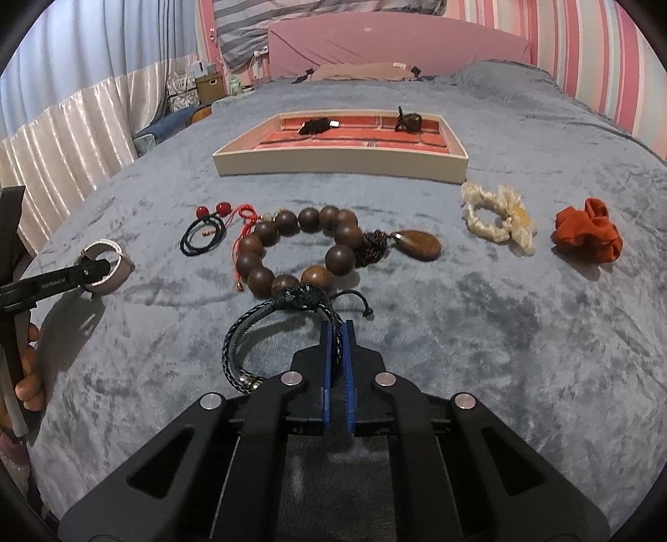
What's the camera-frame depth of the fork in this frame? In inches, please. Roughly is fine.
fork not found

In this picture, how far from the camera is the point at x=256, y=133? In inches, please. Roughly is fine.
16 inches

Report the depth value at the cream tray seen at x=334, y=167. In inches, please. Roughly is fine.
11 inches

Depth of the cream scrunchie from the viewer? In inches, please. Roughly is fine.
9 inches

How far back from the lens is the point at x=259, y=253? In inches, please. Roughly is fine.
8 inches

